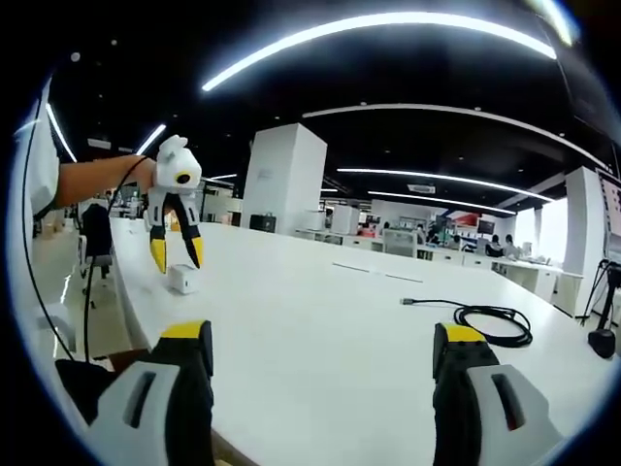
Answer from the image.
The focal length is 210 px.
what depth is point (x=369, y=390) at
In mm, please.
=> 132mm.
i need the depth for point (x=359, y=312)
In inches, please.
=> 11.9in.
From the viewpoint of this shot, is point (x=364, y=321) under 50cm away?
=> Yep.
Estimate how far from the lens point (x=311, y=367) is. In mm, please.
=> 160mm.
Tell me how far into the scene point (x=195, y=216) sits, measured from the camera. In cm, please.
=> 29.1cm.
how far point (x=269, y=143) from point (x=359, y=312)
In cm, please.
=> 377.9cm.
